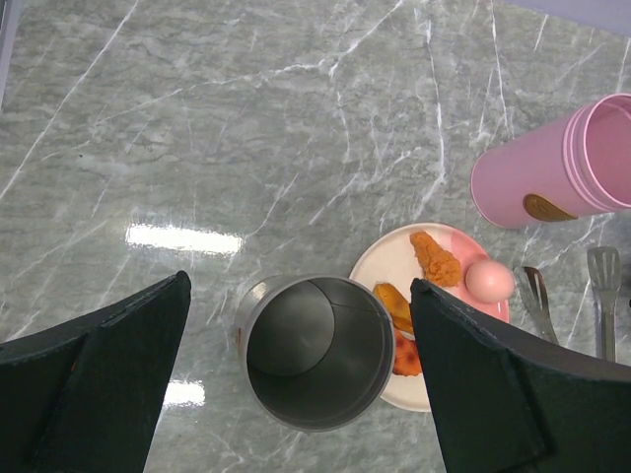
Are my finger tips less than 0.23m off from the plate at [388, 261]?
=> No.
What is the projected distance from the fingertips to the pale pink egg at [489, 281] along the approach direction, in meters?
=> About 0.153m.
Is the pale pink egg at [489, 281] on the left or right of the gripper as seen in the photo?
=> Right.
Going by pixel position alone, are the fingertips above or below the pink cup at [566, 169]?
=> Below.
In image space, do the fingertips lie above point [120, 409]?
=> Yes.
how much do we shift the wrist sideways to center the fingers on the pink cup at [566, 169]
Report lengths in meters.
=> Right: 0.234m.
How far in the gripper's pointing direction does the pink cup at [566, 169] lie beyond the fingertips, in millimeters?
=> About 193mm.
